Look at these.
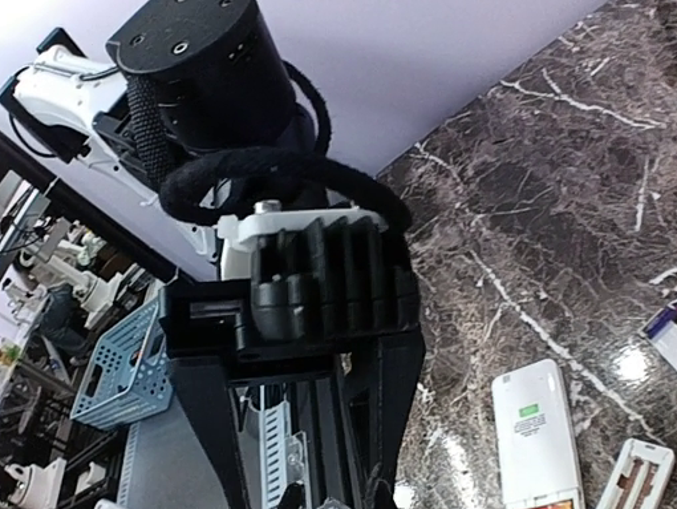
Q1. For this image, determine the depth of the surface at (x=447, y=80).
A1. Close to 64.7 centimeters.

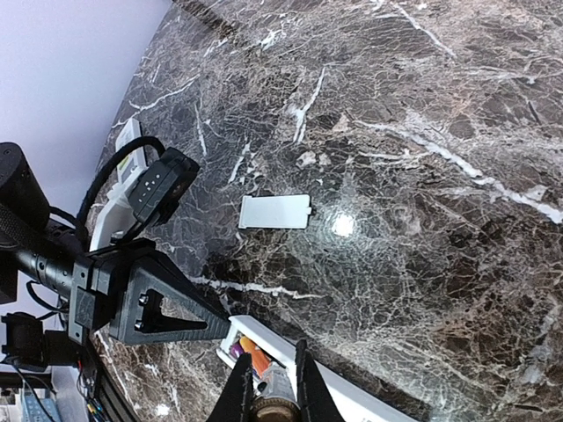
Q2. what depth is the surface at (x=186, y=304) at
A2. That's 19.3 centimeters.

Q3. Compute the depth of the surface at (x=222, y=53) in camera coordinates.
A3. The camera is 33.4 centimeters from the surface at (x=222, y=53).

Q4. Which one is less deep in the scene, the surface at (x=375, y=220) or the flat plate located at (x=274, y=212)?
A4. The surface at (x=375, y=220) is closer.

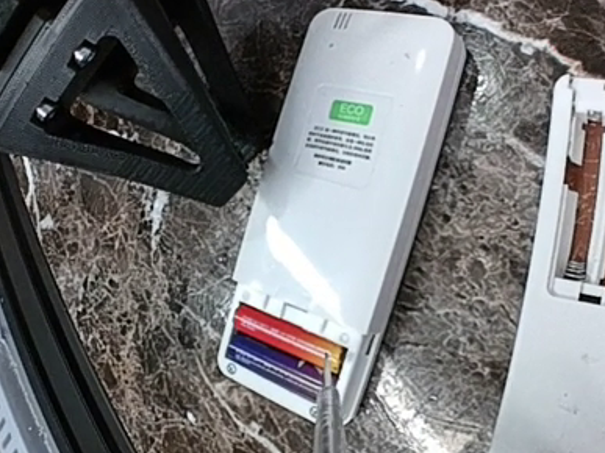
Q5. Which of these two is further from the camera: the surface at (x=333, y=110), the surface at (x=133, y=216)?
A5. The surface at (x=133, y=216) is farther.

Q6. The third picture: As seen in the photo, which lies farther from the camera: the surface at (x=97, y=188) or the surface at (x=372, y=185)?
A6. The surface at (x=97, y=188) is further away.

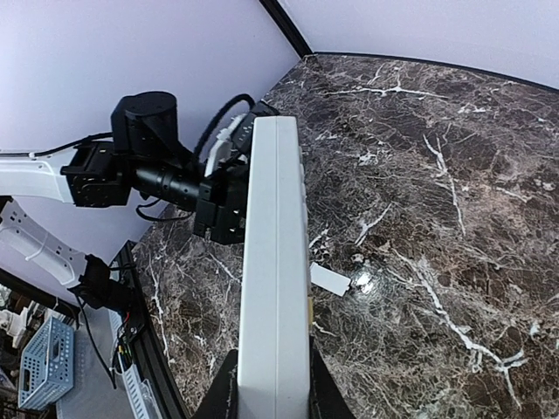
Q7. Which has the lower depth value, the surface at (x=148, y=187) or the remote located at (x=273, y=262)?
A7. The remote located at (x=273, y=262) is the nearer one.

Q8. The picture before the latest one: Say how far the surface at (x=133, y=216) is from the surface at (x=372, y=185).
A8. Straight line: 12.7 centimeters.

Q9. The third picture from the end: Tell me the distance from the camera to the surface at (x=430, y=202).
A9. Depth: 15.7 centimeters.

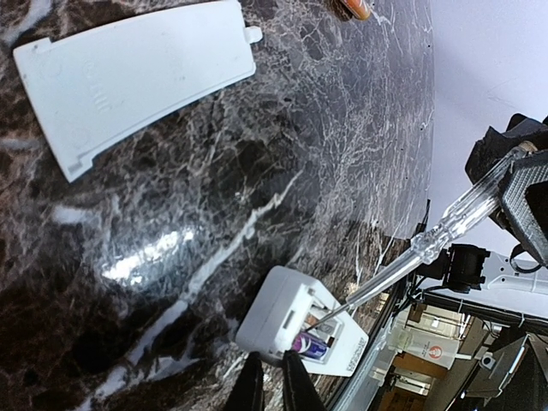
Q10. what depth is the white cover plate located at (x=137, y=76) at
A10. 5.4 centimeters.

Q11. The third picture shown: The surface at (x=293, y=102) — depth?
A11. That's 18.0 centimeters.

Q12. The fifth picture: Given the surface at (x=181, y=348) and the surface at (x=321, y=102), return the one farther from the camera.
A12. I'd go with the surface at (x=321, y=102).

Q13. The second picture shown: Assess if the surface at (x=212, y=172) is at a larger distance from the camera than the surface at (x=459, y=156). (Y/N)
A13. Y.

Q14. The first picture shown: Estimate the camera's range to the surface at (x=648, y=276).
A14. About 30.2 centimeters from the camera.

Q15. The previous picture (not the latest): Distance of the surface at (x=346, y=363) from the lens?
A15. About 29.1 centimeters.

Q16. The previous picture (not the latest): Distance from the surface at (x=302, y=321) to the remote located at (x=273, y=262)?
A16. Close to 2.1 centimeters.

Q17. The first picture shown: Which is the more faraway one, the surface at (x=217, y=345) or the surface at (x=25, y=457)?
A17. The surface at (x=25, y=457) is farther.

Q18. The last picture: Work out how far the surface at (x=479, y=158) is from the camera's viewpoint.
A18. The depth is 9.6 centimeters.

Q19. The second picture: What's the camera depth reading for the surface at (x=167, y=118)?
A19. 37.4 centimeters, roughly.

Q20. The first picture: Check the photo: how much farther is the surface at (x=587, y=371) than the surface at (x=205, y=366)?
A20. Estimated 14.8 centimeters.

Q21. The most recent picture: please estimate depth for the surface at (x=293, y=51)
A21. That's 9.9 centimeters.

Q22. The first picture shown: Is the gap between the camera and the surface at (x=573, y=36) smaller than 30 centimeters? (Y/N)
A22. N.

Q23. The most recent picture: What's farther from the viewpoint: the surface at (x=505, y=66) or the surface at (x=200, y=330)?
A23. The surface at (x=505, y=66) sits farther back.

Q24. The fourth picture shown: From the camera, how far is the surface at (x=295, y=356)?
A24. Around 7.3 centimeters.

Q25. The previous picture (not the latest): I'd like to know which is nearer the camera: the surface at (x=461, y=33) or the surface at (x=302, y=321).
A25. The nearer one is the surface at (x=302, y=321).

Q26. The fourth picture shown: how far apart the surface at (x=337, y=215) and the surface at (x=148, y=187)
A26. I get 24.9 centimeters.

